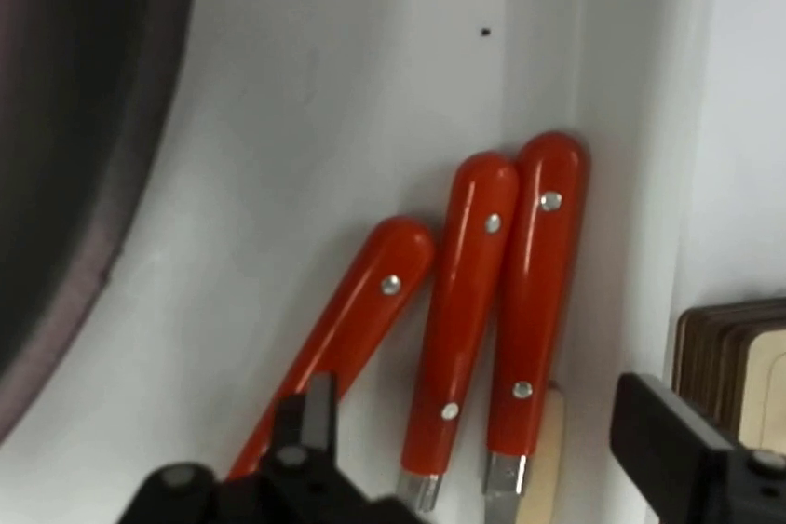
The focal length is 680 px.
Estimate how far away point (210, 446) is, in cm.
18.2
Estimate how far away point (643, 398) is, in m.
0.154
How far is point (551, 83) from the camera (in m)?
0.170
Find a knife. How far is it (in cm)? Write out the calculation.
Position in the image: (391, 265)
Edges: (307, 338), (359, 371)
Span in pixels = √((359 - 307)² + (371 - 338)²) = 62 px
Actual span ≈ 1.5 cm
Distance = focal length × actual span / span in pixels = 680 × 1.5 / 62 = 16.5 cm
